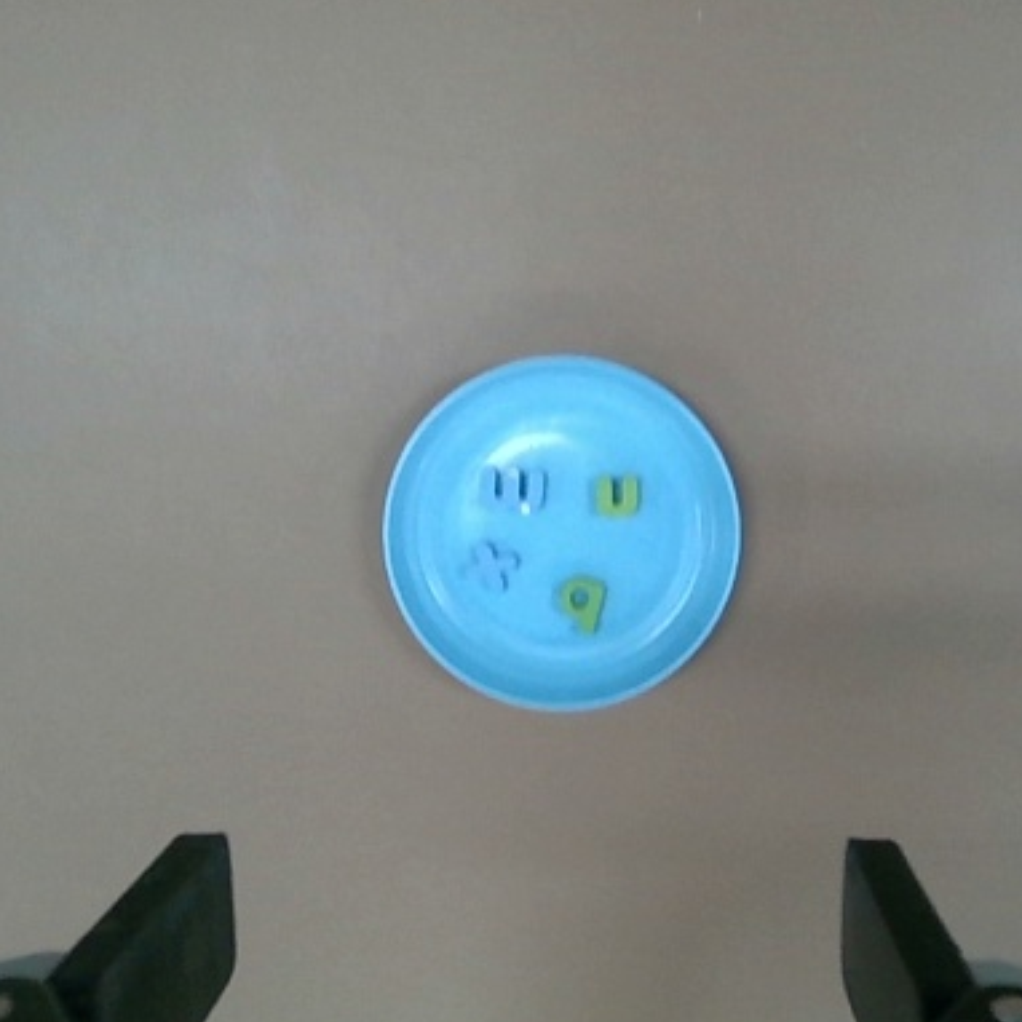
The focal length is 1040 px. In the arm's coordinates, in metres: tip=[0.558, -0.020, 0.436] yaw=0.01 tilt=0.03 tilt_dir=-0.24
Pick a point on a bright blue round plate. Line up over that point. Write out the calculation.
Bright blue round plate: pixel (560, 501)
Where the gripper would land: (563, 542)
Offset right in the image ≈ -0.001 m
Offset up in the image ≈ 0.023 m
Image right, in the arm's axes = (cos(yaw), sin(yaw)) = (cos(0.01), sin(0.01)) = (1.000, 0.010)
Image up, in the arm's axes = (-sin(yaw), cos(yaw)) = (-0.010, 1.000)
Move = offset right · image right + offset up · image up = -0.001 · (1.000, 0.010) + 0.023 · (-0.010, 1.000) = (-0.001, 0.023) m
Target = tip + move = (0.558, -0.020) + (-0.001, 0.023) = (0.557, 0.003) m
Length of the move = √((-0.001)² + 0.023²) = 0.023 m
Lined up to begin with (within 0.02 m)? 0.023 ≥ 0.02, so no
